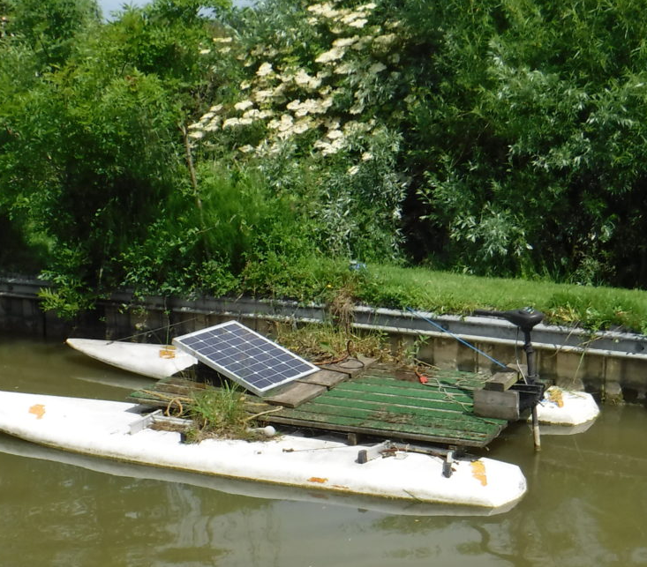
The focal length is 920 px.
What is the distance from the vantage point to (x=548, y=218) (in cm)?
1100

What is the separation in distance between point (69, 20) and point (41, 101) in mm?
2279

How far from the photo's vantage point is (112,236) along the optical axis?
10.5m

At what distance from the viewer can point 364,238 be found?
1165 centimetres

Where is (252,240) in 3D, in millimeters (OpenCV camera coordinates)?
(-792, -478, 10204)

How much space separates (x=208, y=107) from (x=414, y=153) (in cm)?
375

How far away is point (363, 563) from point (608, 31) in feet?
25.1

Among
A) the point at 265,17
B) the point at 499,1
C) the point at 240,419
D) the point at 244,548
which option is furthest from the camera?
the point at 265,17

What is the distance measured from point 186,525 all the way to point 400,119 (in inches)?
303

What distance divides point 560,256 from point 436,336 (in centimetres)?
271

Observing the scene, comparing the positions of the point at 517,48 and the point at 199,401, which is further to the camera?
the point at 517,48

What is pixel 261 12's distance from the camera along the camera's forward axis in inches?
567

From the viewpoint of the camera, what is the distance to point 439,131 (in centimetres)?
1181

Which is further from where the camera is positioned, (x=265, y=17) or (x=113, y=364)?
(x=265, y=17)

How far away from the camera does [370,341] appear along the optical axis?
30.2 ft

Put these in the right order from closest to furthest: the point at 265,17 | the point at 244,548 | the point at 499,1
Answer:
the point at 244,548
the point at 499,1
the point at 265,17

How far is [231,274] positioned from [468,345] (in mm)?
2859

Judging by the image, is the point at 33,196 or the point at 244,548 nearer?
the point at 244,548

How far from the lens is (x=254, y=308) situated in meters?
10.0

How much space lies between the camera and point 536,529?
236 inches

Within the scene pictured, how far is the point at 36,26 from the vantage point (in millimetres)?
11536

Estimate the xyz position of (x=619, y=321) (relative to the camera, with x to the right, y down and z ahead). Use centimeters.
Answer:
(268, 35, 854)

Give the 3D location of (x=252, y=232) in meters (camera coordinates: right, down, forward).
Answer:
(-0.79, -0.56, 10.20)
